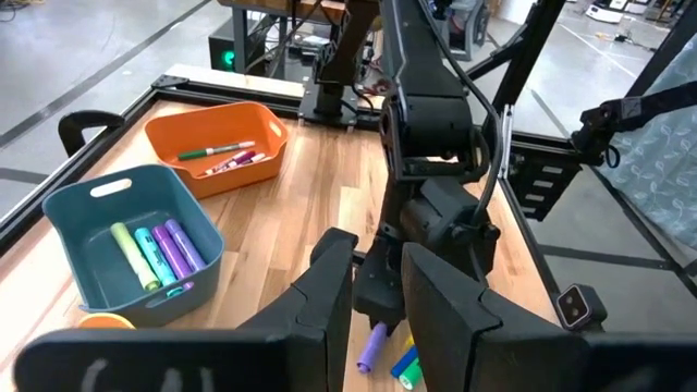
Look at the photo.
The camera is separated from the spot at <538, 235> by 190.5 centimetres.
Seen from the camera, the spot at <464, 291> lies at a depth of 7.4 centimetres.
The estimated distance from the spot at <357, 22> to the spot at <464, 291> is 54.3 centimetres.
